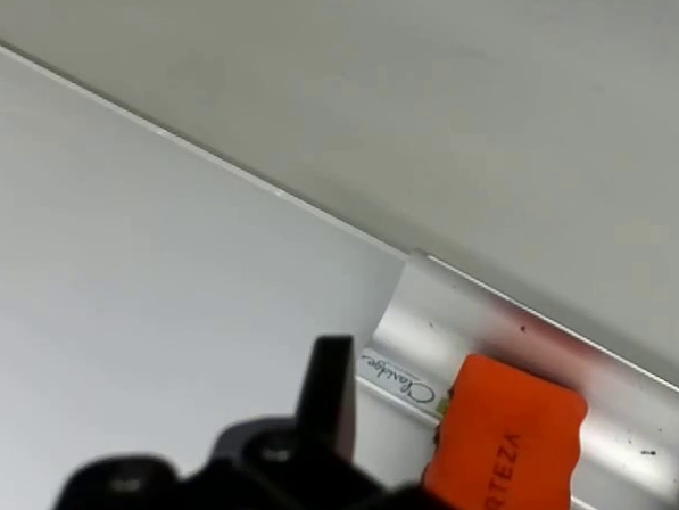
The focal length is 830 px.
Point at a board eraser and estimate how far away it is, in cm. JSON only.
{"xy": [507, 449], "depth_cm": 32.1}
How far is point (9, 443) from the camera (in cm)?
32.6
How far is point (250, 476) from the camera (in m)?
0.11
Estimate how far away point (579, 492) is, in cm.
35.0
